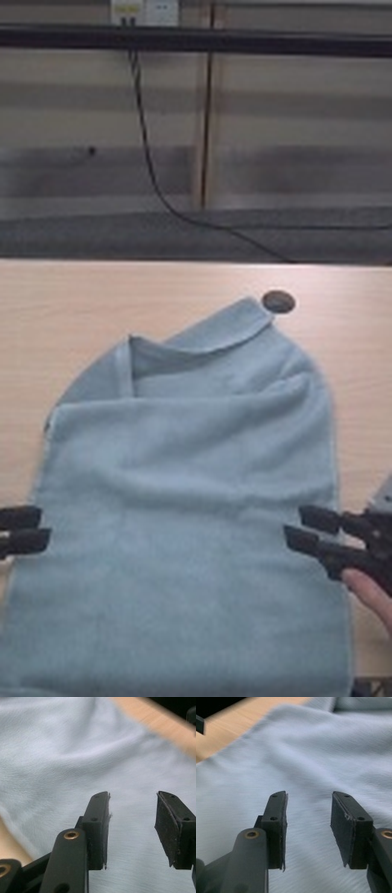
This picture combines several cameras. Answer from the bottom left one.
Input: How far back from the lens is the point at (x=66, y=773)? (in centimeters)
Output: 21.6 cm.
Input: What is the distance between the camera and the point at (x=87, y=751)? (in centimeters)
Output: 25.6 cm.
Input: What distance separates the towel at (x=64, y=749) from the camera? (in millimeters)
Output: 242 mm.
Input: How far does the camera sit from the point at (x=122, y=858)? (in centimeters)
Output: 16.4 cm.
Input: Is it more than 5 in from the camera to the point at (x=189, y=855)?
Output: No.
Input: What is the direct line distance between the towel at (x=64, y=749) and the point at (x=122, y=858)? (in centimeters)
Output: 15.8 cm.
